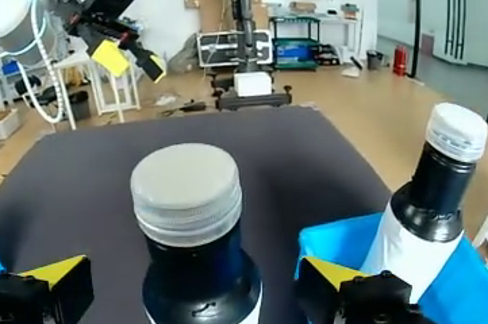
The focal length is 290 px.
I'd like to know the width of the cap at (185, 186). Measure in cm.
~3.6 centimeters
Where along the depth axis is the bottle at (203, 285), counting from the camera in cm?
~10.8 centimeters
